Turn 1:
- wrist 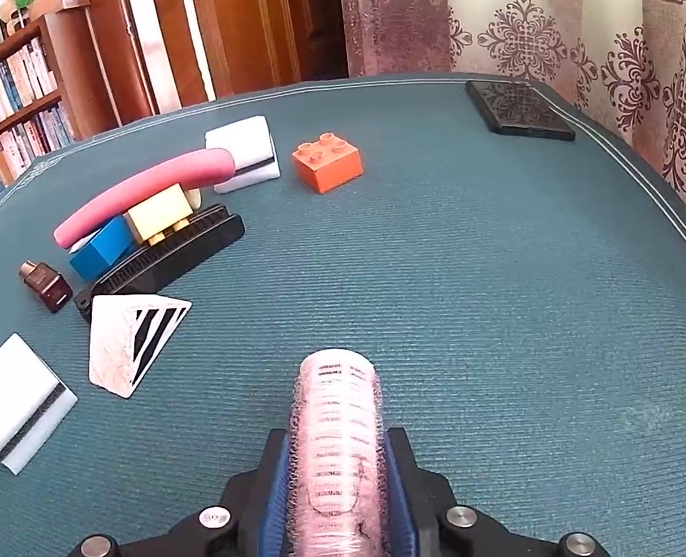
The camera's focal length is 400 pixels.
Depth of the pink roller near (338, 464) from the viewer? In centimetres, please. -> 9.8 centimeters or so.
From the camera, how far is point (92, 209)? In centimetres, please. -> It's roughly 20.2 centimeters from the lens.
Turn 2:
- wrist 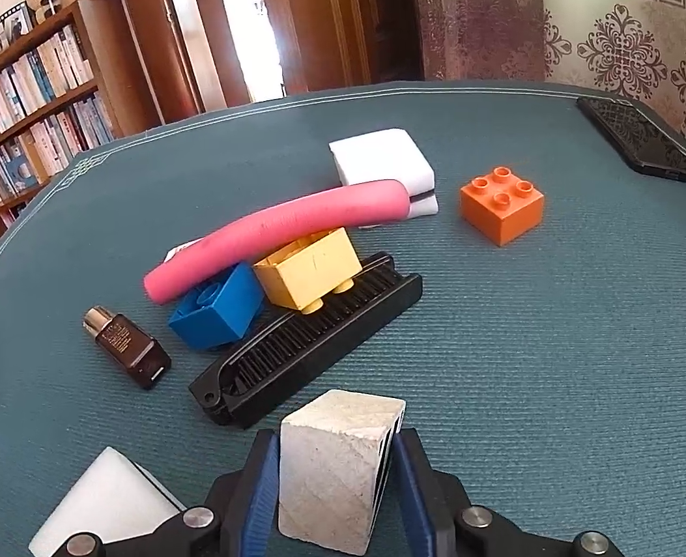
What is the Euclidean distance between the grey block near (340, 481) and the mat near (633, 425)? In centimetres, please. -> That's roughly 11.3 centimeters.
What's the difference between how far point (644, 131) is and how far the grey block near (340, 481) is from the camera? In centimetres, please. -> I'd say 17.9 centimeters.
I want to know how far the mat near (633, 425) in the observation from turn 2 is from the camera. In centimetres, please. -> 11.5 centimeters, roughly.
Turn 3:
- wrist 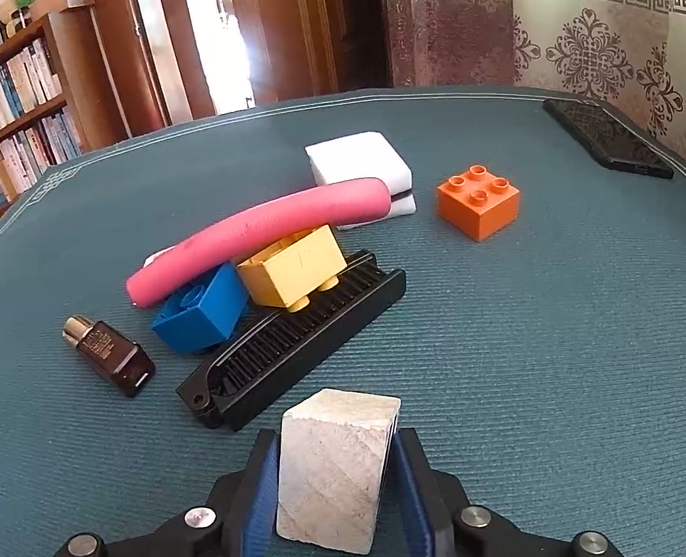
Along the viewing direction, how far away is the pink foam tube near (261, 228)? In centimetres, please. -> The depth is 15.8 centimeters.
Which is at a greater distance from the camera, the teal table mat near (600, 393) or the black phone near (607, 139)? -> The black phone is the more distant one.
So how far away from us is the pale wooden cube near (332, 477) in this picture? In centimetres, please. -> That's 10.7 centimeters.
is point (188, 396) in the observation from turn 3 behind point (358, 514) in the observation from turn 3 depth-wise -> yep
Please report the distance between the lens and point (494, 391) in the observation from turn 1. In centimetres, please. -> Approximately 13.4 centimeters.
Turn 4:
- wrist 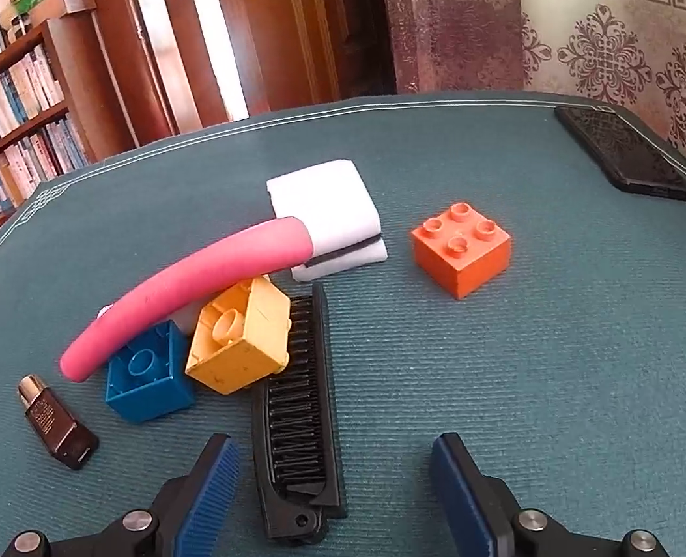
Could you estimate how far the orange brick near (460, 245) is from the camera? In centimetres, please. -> Roughly 16.5 centimeters from the viewpoint.
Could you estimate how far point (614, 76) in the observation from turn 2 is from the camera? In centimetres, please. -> I'd say 39.4 centimeters.
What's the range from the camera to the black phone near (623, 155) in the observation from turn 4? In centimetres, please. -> Looks like 25.3 centimeters.
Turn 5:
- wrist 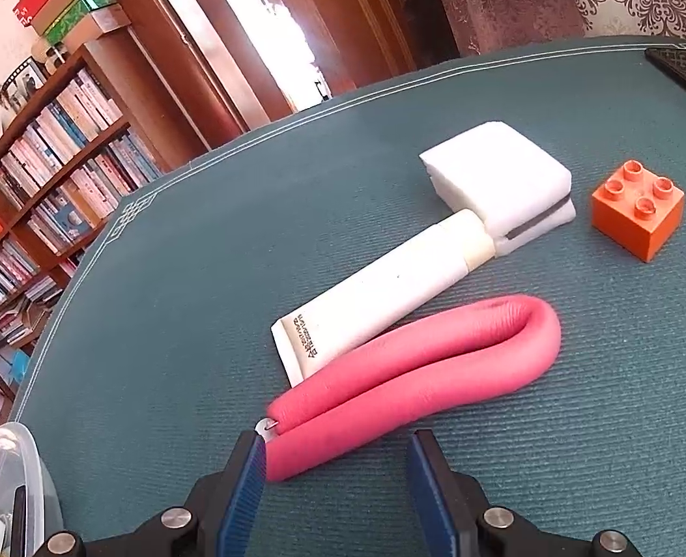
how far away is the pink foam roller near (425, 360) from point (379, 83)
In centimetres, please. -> The distance is about 35.2 centimeters.
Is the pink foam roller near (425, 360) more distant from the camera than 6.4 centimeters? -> yep
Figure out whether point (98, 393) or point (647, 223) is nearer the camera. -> Closer: point (647, 223)
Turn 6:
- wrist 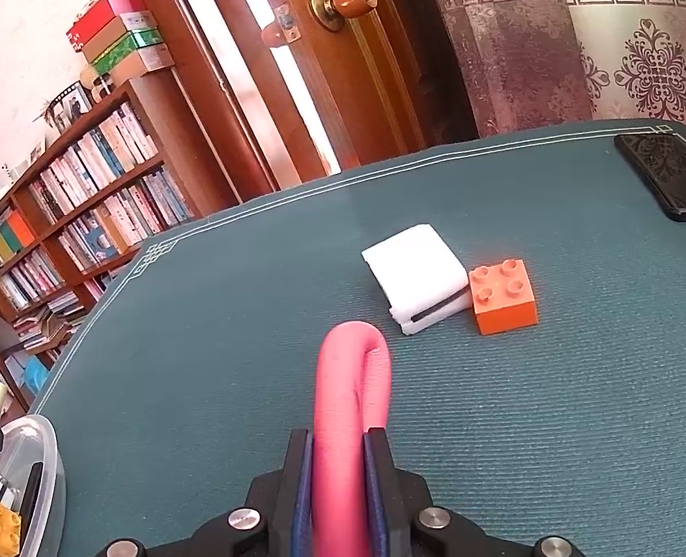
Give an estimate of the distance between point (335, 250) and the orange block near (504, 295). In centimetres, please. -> Around 17.4 centimeters.
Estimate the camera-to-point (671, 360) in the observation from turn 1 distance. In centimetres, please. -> Around 13.0 centimeters.
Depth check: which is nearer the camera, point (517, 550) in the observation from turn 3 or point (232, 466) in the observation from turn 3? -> Point (517, 550) in the observation from turn 3 is closer to the camera.
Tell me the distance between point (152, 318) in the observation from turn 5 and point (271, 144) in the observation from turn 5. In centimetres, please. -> 21.6 centimeters
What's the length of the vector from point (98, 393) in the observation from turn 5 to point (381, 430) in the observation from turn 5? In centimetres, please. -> About 21.6 centimeters.
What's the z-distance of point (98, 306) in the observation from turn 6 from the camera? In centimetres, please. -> Depth: 49.3 centimeters.
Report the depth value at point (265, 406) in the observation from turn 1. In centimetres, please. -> I'd estimate 14.2 centimeters.
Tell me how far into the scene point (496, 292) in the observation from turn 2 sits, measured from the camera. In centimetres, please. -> Maybe 17.5 centimeters.
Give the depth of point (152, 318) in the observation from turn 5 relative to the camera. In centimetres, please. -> The depth is 25.9 centimeters.
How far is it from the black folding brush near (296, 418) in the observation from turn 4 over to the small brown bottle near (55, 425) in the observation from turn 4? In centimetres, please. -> That's roughly 10.7 centimeters.
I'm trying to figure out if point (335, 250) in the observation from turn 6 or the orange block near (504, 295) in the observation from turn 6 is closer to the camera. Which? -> Should be the orange block near (504, 295) in the observation from turn 6.
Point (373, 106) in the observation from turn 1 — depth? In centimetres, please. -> It's 38.4 centimeters away.
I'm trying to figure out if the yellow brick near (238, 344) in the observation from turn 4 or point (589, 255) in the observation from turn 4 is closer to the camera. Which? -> the yellow brick near (238, 344) in the observation from turn 4
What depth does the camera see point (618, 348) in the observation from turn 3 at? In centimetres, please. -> Looks like 14.3 centimeters.
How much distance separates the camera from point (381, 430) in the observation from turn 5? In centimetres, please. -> Its depth is about 12.0 centimeters.
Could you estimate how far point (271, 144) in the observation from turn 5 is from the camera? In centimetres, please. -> Estimated at 38.6 centimeters.
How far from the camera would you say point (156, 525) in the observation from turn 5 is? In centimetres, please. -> 6.5 centimeters from the camera.
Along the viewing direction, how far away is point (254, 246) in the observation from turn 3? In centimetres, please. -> 16.0 centimeters from the camera.
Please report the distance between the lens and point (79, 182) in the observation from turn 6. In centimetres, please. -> The depth is 126.1 centimeters.
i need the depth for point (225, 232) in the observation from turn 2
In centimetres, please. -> The camera is 16.1 centimeters from point (225, 232) in the observation from turn 2.
